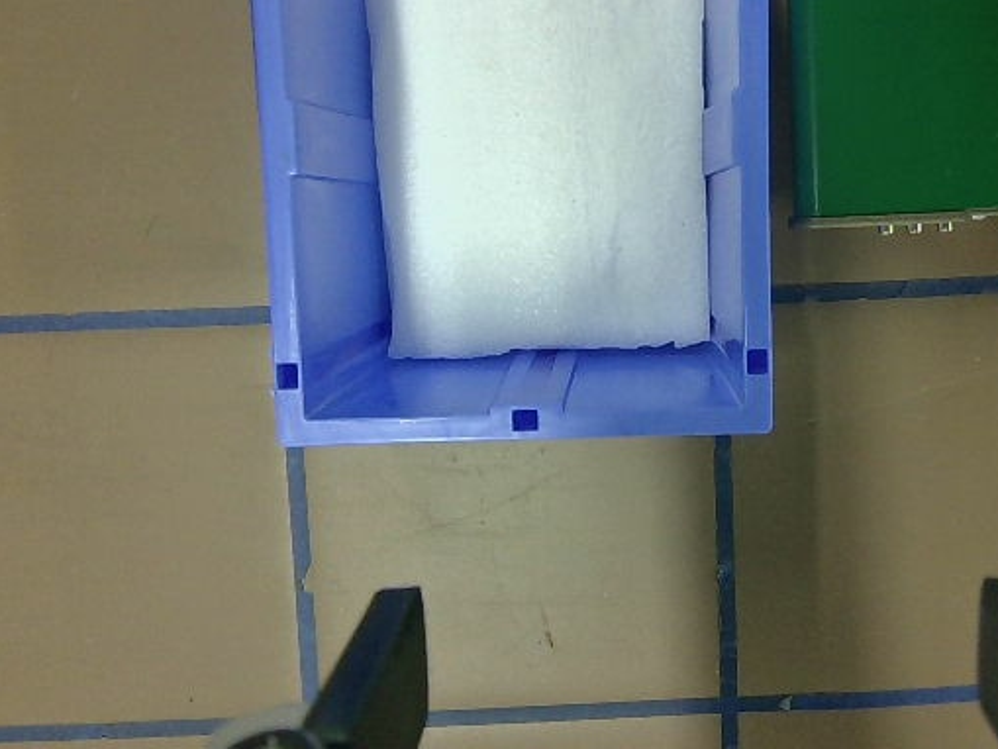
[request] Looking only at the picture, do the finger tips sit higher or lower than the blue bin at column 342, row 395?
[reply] Lower.
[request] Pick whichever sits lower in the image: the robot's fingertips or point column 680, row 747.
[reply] Point column 680, row 747.
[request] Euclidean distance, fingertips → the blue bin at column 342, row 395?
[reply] 27.9 centimeters.
